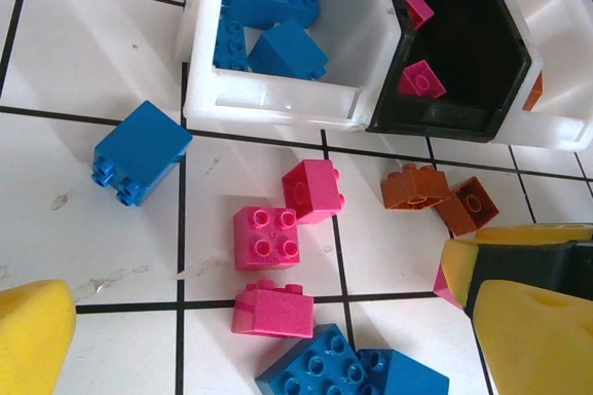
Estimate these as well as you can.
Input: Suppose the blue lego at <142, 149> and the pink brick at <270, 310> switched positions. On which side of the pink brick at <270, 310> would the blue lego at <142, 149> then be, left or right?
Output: Right.
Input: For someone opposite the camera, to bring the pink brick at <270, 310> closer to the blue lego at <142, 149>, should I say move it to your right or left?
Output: Right.
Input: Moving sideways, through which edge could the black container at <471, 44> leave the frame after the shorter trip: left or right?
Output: Right.
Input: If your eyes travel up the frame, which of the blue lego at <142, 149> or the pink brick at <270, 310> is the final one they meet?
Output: The blue lego.
